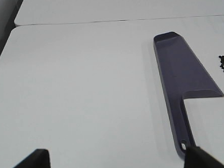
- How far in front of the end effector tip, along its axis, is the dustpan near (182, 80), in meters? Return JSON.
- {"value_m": 0.383}
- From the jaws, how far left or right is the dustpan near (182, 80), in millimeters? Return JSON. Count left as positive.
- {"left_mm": -141}
